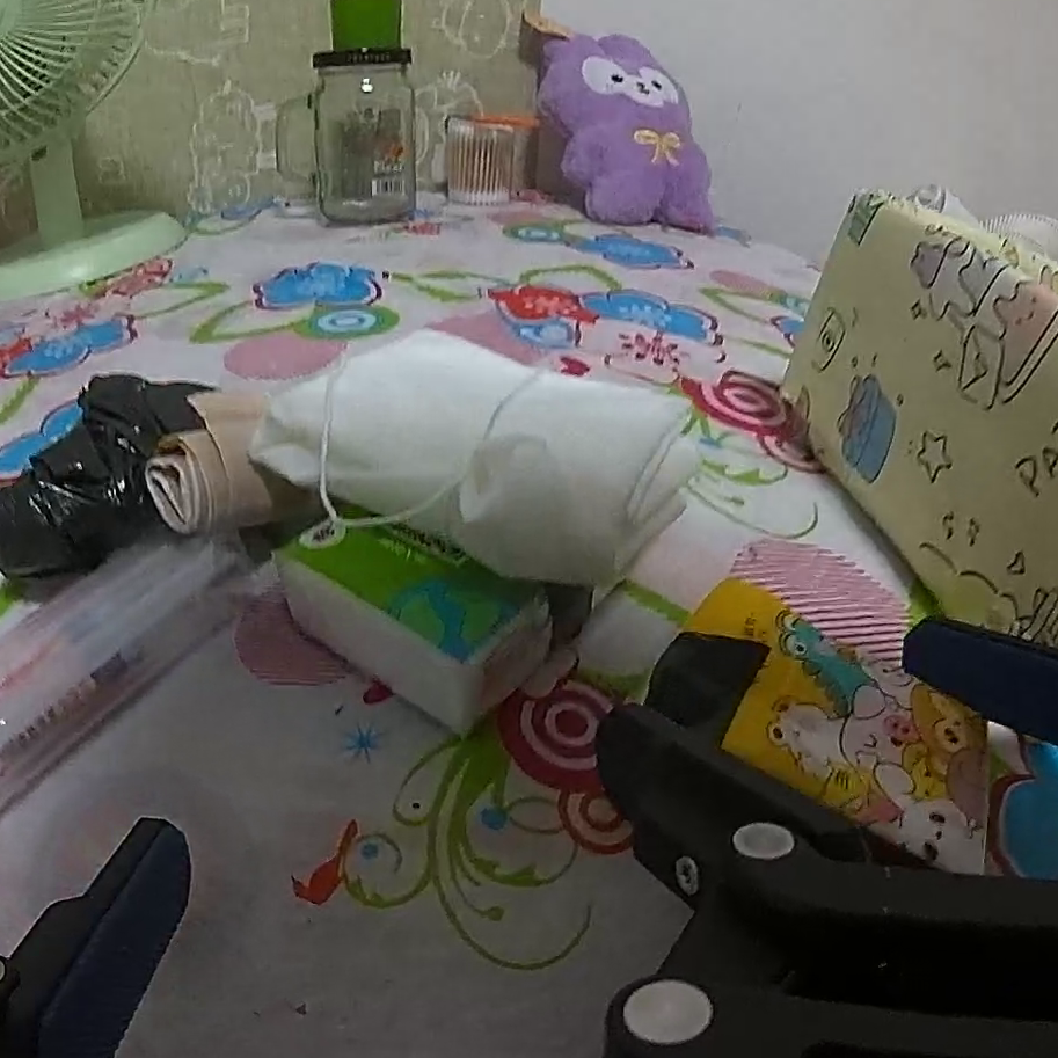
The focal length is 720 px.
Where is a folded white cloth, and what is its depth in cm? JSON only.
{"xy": [498, 451], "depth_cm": 12.5}
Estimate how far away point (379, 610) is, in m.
0.137
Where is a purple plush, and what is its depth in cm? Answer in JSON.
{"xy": [630, 130], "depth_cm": 45.4}
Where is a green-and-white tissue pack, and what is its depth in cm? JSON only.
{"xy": [417, 613], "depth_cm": 13.6}
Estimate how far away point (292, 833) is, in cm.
12.9
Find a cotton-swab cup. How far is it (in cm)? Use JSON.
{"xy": [480, 160], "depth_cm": 49.8}
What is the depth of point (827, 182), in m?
0.620
